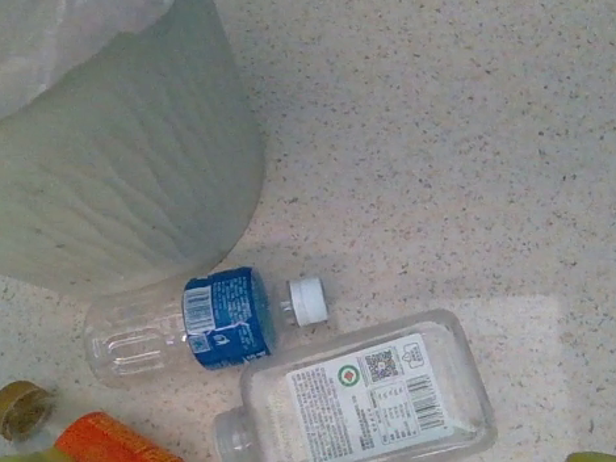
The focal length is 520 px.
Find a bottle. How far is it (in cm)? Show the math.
Position in the image: (386, 400)
Edge pixels: (217, 447), (479, 374)
Apparent span = √((479 − 217)² + (447 − 374)²) = 272 px
Actual span ≈ 16.0 cm
Distance = focal length × actual span / apparent span = 520 × 16.0 / 272 = 30.6 cm
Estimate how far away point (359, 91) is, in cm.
41.6
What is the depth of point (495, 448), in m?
0.323
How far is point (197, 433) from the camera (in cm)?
36.4
